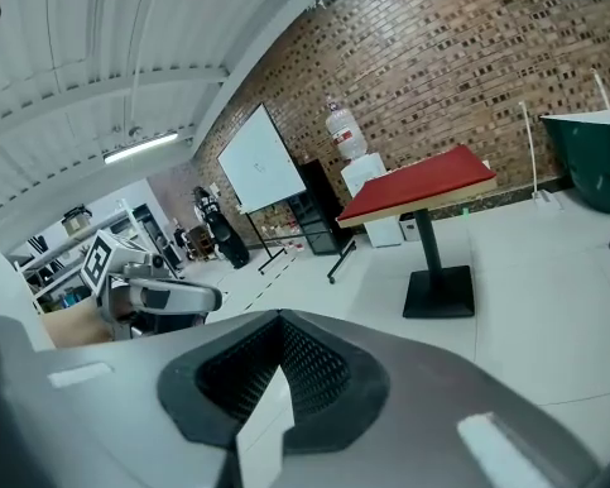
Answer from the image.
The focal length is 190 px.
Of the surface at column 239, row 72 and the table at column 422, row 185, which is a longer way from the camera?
the surface at column 239, row 72

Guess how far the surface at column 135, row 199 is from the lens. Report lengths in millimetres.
3813 millimetres

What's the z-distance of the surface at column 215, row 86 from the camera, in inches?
86 inches

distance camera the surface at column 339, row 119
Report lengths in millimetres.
1422 millimetres

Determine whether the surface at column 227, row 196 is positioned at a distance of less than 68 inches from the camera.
no

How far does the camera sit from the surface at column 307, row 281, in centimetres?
201 centimetres

